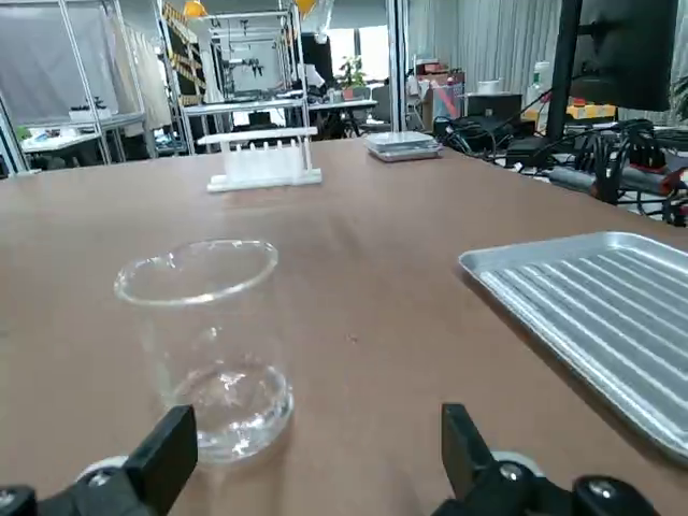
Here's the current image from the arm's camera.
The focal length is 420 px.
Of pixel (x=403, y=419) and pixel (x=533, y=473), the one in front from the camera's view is pixel (x=533, y=473).
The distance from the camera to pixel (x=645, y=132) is 65.0 cm.
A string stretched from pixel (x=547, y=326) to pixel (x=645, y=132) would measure 53.6 cm.
